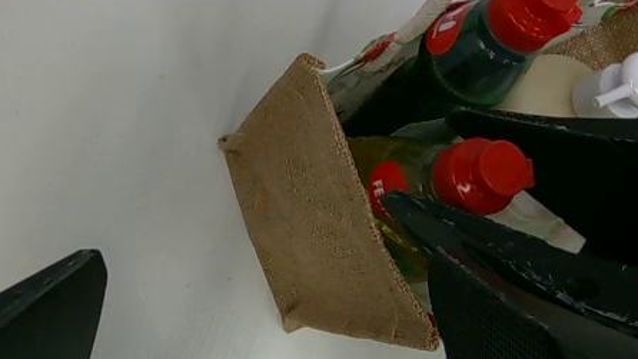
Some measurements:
Which of the canvas bag seen at (315,212) and the cream pump bottle seen at (634,83) sits nearer to my fingertips?
[a] the canvas bag
[b] the cream pump bottle
Answer: a
